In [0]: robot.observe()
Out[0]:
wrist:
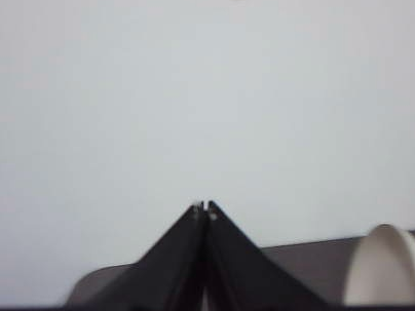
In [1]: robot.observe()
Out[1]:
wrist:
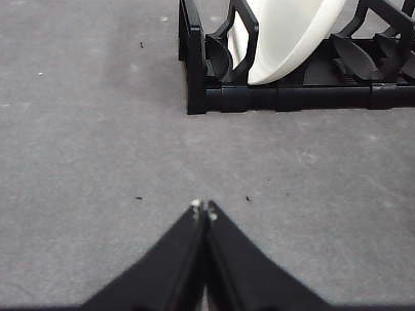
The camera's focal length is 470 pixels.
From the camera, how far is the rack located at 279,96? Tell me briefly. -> Depth: 40.1 cm.
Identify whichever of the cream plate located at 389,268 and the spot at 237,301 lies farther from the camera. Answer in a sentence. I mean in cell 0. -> The cream plate located at 389,268 is more distant.
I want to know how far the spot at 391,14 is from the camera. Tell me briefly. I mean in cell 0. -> Close to 78.2 cm.
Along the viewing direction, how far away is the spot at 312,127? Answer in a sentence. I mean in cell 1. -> It's 39.0 cm away.
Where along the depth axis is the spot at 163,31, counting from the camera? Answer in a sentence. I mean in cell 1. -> It's about 53.7 cm away.
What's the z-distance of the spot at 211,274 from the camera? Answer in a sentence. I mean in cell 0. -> That's 11.5 cm.
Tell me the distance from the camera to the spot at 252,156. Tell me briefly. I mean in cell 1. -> 35.5 cm or so.
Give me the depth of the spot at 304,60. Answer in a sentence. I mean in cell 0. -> The camera is 80.7 cm from the spot at 304,60.
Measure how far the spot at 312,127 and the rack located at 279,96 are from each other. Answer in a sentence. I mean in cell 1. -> I get 3.9 cm.
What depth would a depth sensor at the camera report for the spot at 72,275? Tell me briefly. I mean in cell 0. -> Approximately 94.0 cm.
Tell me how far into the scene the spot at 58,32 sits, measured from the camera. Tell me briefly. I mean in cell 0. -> Approximately 80.7 cm.
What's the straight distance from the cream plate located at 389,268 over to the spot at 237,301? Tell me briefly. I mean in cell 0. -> Around 52.9 cm, point to point.
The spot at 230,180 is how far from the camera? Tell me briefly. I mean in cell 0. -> Roughly 87.3 cm.
